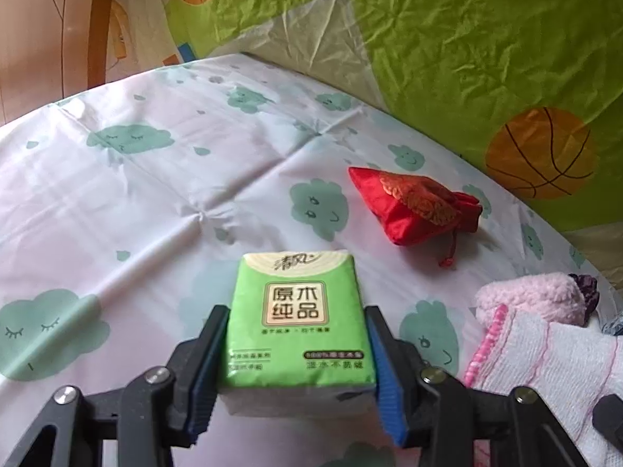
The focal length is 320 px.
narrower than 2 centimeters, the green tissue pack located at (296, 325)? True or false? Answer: false
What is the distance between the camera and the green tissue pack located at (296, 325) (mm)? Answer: 107 millimeters
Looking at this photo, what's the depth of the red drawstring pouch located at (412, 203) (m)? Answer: 0.210 meters
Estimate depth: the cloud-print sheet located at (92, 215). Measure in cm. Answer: 15.7 centimeters
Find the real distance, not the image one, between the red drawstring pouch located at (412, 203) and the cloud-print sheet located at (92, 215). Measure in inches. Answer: 8.0 inches
